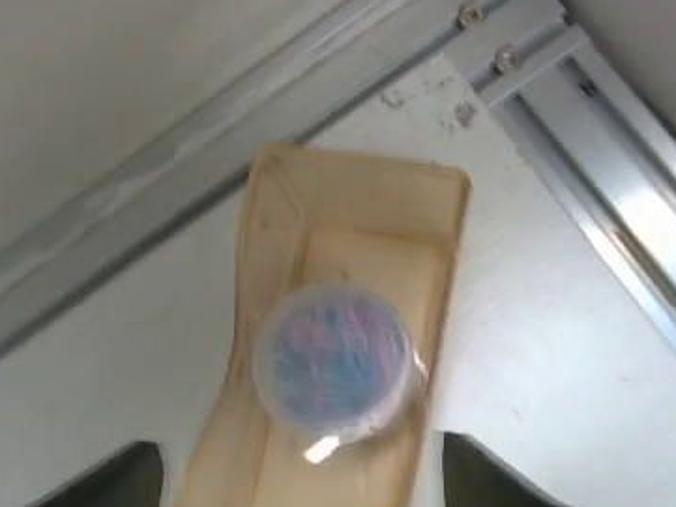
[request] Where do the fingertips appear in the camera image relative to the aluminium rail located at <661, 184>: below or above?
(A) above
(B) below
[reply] B
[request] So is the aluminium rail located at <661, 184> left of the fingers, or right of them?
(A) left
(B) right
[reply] B
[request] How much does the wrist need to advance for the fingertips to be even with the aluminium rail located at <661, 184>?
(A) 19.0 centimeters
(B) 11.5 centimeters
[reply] A
